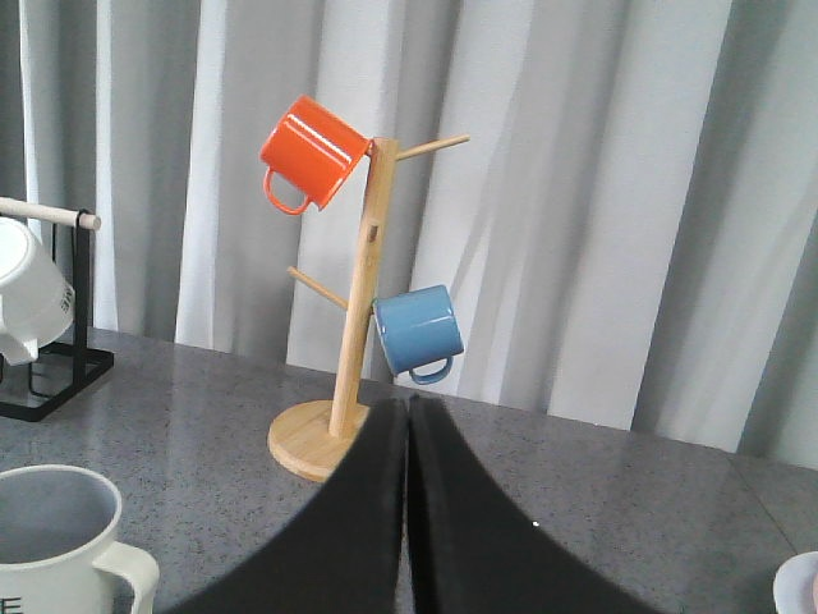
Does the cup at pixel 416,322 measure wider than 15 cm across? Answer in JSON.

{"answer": false}

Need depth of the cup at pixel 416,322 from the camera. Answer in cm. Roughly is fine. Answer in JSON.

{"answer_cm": 55}

